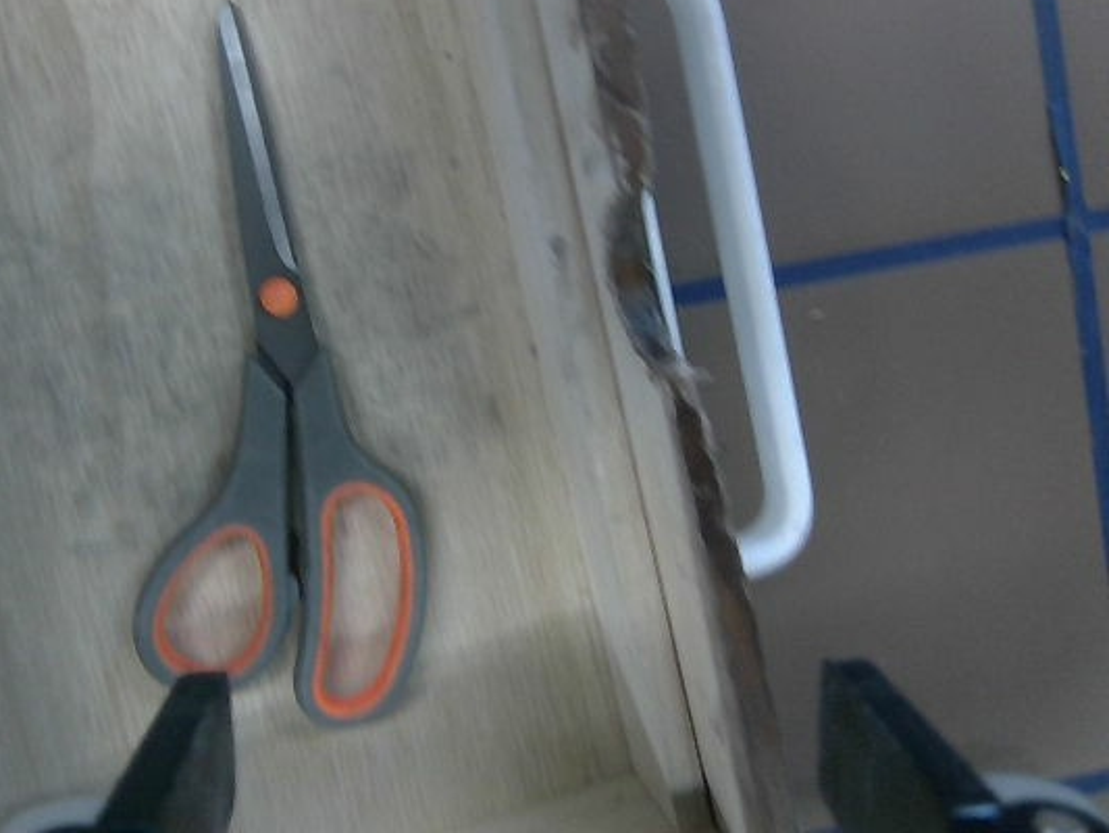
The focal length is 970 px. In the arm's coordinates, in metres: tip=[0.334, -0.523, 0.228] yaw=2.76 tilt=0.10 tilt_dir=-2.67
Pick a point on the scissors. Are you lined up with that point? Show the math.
Scissors: at (302, 469)
Where the gripper would land: (466, 529)
Error right in the image ≈ -0.044 m
Error up in the image ≈ 0.022 m
Image right, in the arm's axes = (cos(yaw), sin(yaw)) = (cos(2.76), sin(2.76)) = (-0.928, 0.372)
Image up, in the arm's axes = (-sin(yaw), cos(yaw)) = (-0.372, -0.928)
Move = error right * image right + error up * image up = -0.044 * (-0.928, 0.372) + 0.022 * (-0.372, -0.928) = (0.033, -0.037) m
Goal = tip + move = (0.334, -0.523) + (0.033, -0.037) = (0.367, -0.560) m
Distance to move = sqrt(0.033^2 + (-0.037)^2) = 0.050 m
Lined up (within 0.02 m)? 0.050 >= 0.02, so no
